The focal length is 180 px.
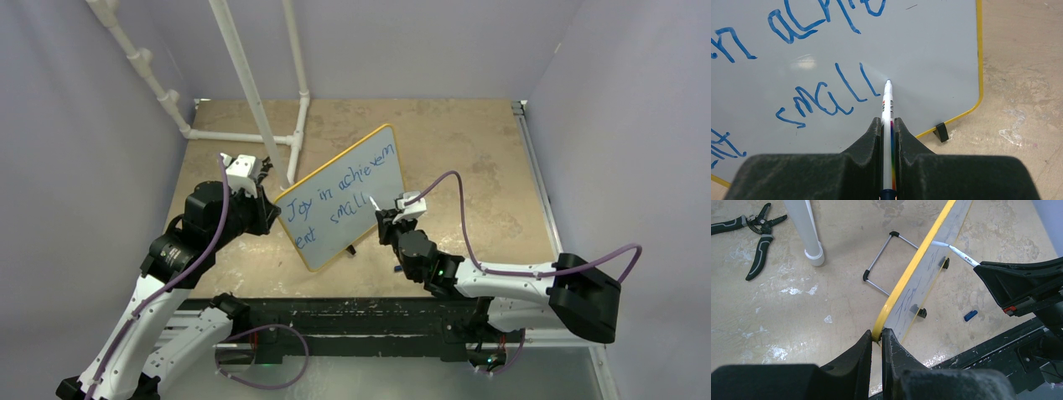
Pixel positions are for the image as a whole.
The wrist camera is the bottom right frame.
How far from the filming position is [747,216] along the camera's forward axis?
0.371m

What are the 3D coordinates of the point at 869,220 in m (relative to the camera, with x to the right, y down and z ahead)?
(-0.050, -0.202, 0.444)

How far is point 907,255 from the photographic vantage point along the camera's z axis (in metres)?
0.453

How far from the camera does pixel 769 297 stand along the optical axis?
1.159 feet

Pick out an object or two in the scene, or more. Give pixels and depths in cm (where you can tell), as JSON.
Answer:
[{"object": "blue marker cap", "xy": [970, 315], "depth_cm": 45.8}, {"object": "wire stand", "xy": [879, 253]}]

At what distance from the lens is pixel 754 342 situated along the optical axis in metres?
0.332

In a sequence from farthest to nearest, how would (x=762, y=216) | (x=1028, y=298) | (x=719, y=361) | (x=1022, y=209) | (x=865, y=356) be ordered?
(x=1022, y=209), (x=762, y=216), (x=719, y=361), (x=1028, y=298), (x=865, y=356)

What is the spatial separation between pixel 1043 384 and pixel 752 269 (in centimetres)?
75.2

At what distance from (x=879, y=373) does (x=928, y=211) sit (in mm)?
442

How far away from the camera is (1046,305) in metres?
0.243

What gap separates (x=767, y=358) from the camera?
0.333 m

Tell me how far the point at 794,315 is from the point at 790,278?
0.079m

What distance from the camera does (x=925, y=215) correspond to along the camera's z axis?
1.615 feet

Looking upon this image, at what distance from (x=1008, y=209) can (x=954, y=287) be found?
0.366 meters

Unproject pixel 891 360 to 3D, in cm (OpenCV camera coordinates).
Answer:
(0.1, 2.8, 8.6)

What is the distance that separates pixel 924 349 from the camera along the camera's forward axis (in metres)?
0.417

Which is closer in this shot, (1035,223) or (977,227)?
(977,227)

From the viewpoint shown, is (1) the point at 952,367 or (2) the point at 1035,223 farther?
(2) the point at 1035,223
